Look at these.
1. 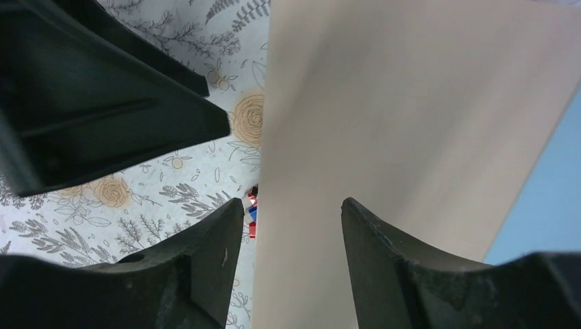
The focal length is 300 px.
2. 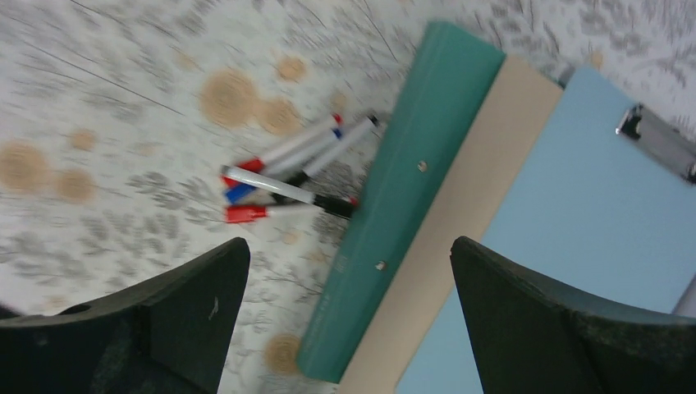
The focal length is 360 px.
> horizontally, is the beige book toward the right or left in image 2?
Right
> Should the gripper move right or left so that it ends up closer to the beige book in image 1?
Right
